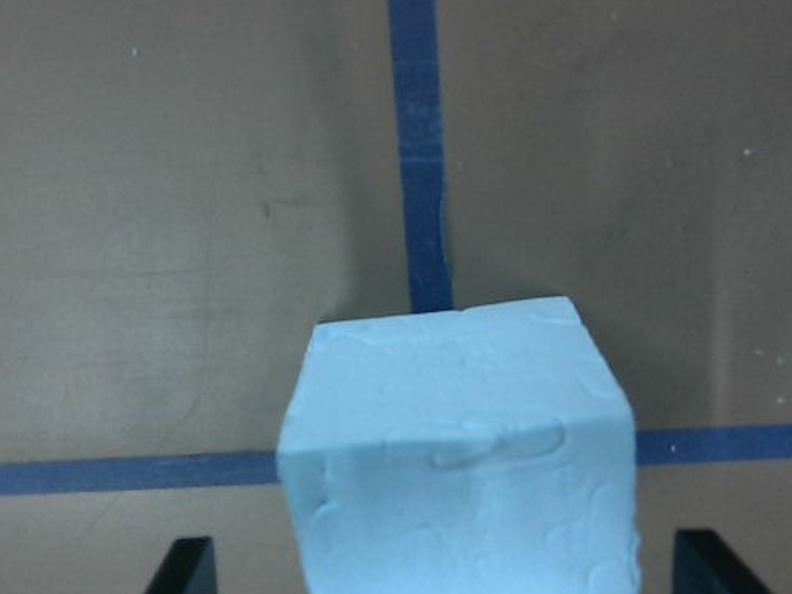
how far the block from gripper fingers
roughly 4.5 cm
